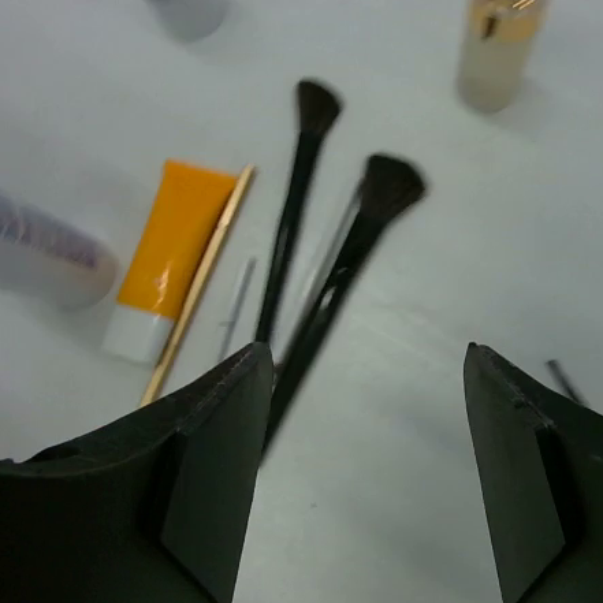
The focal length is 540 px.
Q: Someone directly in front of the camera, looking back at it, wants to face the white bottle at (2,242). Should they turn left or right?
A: Right
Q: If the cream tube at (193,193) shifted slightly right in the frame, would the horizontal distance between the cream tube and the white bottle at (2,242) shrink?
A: No
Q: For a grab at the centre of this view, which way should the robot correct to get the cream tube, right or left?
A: Left
